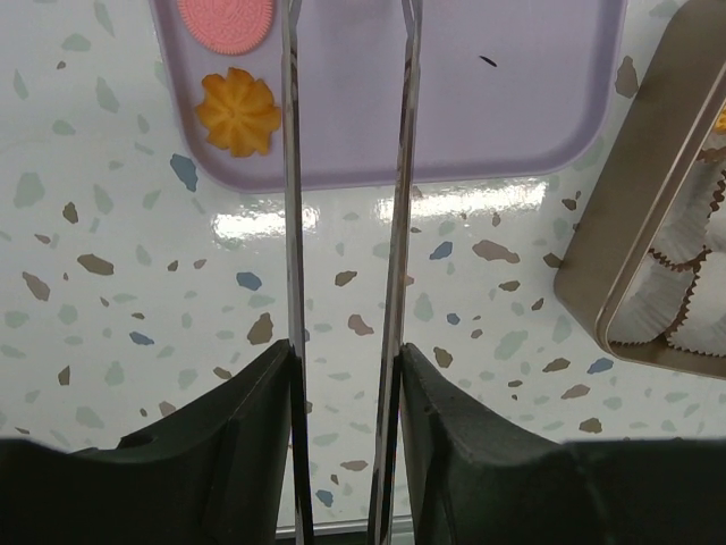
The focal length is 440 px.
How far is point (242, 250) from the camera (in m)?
0.27
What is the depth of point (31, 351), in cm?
29.2
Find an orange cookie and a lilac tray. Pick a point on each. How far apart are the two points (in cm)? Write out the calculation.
Orange cookie: pixel (238, 112), depth ≈ 22.2 cm
Lilac tray: pixel (520, 116), depth ≈ 23.6 cm
Gap in the image plane ≈ 14.7 cm
Depth gap = 23.6 - 22.2 = 1.4 cm
Distance = sqrt(gap in the image plane^2 + depth gap^2) = sqrt(14.7^2 + 1.4^2) = 14.8 cm
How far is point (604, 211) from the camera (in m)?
0.24
